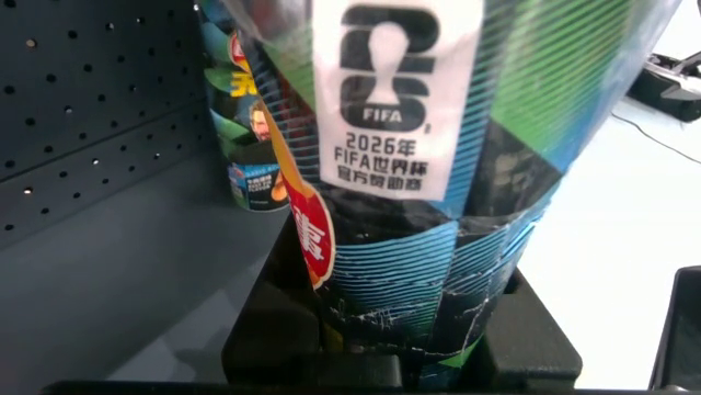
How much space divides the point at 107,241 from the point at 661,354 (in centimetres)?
52.9

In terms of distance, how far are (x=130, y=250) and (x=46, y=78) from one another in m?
0.14

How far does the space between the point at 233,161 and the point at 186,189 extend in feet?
0.27

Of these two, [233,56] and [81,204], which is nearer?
[233,56]

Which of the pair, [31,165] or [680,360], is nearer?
[31,165]

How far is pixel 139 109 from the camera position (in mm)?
315

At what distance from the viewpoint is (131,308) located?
0.851 feet

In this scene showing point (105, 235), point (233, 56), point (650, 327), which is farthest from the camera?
point (650, 327)

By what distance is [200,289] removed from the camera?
0.915 feet

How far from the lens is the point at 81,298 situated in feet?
0.85

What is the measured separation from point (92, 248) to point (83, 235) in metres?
0.02

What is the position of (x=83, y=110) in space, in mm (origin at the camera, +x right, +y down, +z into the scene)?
(-210, -72, 278)

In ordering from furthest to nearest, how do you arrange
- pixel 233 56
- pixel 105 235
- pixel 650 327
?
pixel 650 327 > pixel 105 235 > pixel 233 56

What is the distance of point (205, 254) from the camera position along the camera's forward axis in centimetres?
30.2

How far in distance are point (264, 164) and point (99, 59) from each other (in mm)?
145

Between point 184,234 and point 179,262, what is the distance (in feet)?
0.10

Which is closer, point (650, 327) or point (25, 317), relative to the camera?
point (25, 317)

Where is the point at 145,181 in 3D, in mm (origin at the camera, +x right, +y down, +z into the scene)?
(-200, -20, 346)

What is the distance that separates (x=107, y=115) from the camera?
0.970 ft

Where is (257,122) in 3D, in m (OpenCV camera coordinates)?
(-0.073, -0.063, 0.282)

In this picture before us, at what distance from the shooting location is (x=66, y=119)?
27.2cm

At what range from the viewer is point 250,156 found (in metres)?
0.30

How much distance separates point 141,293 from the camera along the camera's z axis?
268 mm
